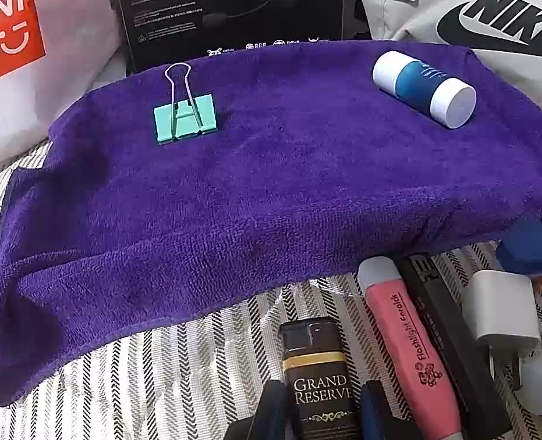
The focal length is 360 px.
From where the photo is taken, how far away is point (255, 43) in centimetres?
33.0

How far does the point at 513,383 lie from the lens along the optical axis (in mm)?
96

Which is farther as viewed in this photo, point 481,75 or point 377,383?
point 481,75

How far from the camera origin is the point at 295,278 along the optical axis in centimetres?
14.3

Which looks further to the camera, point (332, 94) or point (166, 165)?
point (332, 94)

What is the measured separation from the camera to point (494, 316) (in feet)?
0.34

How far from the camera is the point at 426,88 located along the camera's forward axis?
0.22 metres

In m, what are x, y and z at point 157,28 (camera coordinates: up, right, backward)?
(0.190, -0.113, -0.299)

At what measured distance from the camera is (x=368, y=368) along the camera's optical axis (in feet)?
0.39

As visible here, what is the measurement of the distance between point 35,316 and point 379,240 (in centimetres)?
14.6

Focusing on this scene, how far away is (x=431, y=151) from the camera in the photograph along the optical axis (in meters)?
0.21

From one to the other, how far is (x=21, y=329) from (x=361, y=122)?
227 millimetres

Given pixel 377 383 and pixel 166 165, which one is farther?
pixel 166 165

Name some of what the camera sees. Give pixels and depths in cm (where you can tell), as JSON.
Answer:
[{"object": "black stapler", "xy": [456, 351], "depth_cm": 10.2}, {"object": "white charger", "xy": [503, 313], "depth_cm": 10.3}, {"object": "grey Nike bag", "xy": [532, 25]}, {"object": "black Grand Reserve box", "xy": [325, 362], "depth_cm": 11.3}, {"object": "pink highlighter", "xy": [410, 351], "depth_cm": 11.1}, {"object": "mint binder clip", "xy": [186, 117], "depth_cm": 23.5}]

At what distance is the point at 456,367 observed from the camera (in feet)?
0.33

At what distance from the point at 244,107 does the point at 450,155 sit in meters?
0.15

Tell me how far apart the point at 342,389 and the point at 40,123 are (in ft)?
1.07

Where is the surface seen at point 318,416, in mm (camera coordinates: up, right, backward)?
(-62, 14, -101)
